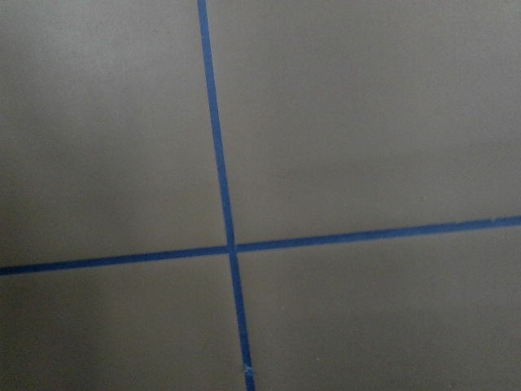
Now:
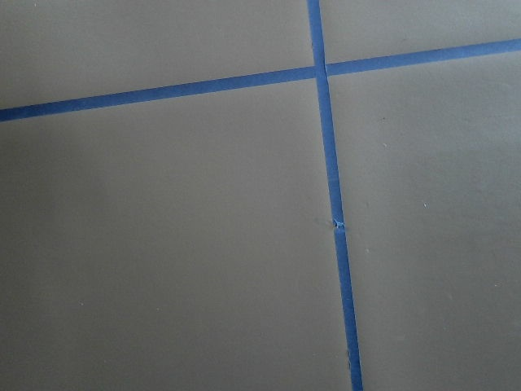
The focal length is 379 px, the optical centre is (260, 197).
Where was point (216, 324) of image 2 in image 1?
out of view
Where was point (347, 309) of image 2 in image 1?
out of view
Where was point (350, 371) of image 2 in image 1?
out of view
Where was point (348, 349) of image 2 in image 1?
out of view
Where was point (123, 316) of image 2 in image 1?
out of view
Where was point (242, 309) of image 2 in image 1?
out of view
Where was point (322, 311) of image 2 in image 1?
out of view
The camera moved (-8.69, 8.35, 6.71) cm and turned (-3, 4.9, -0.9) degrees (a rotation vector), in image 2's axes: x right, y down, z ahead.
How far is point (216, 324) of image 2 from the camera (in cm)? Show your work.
Same point in image 1: out of view, so can't triangulate
Depth ≈ 34.2 cm
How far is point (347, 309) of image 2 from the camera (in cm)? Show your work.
Same point in image 1: out of view, so can't triangulate
Depth ≈ 34.0 cm
